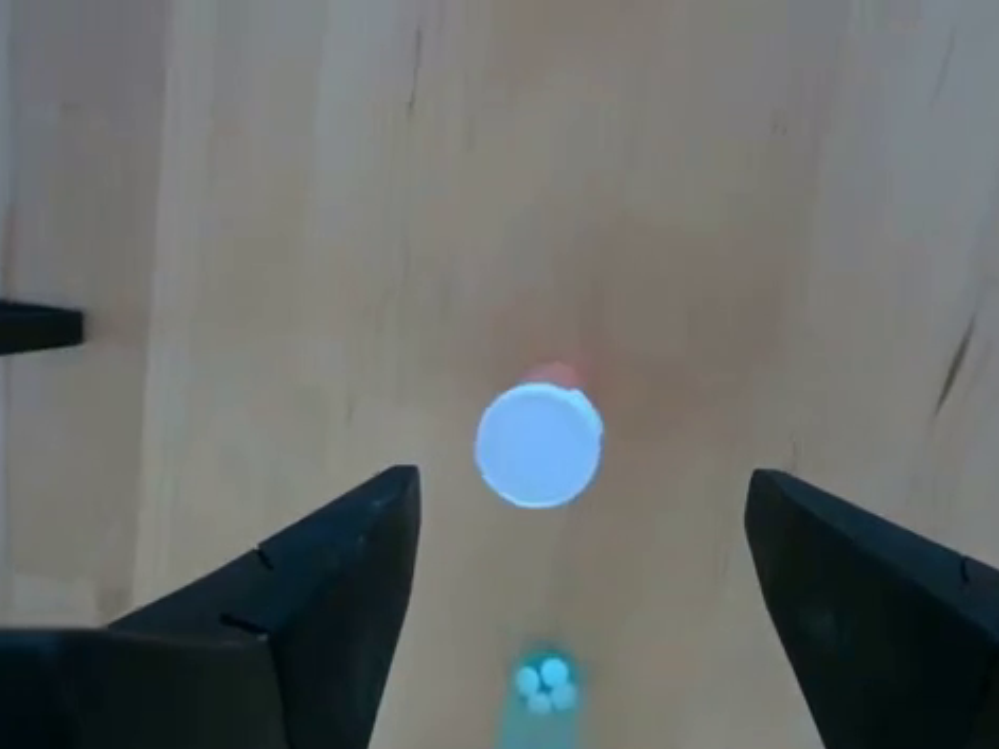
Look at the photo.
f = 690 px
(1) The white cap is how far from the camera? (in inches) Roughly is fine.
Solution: ~6 inches
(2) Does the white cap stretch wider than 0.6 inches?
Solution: Yes
